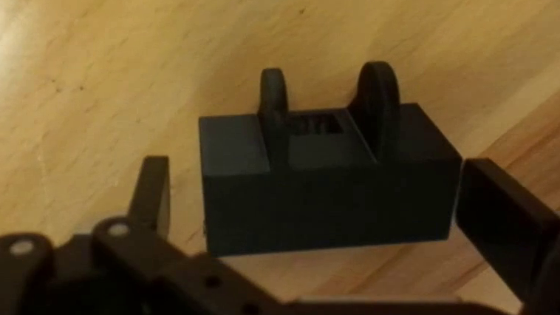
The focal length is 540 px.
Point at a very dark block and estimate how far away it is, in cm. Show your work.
Pixel: (327, 178)
Edges: (202, 165), (453, 147)
Size in pixels = √((453 − 202)² + (165 − 147)²) = 252 px
True size ≈ 7.4 cm
Depth = focal length × true size / size in pixels = 540 × 7.4 / 252 = 15.9 cm
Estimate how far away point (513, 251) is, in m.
0.13
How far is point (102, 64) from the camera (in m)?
0.17
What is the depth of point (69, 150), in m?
0.18
